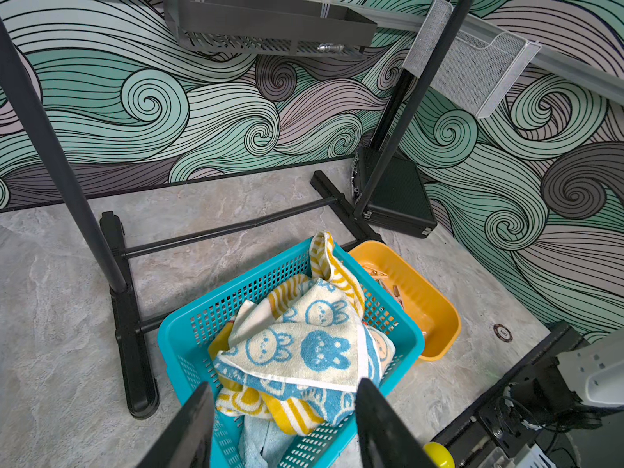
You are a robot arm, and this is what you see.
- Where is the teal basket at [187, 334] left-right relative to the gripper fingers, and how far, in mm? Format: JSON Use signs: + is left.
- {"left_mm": 151}
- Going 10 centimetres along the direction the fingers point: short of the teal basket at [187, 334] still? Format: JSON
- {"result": true}
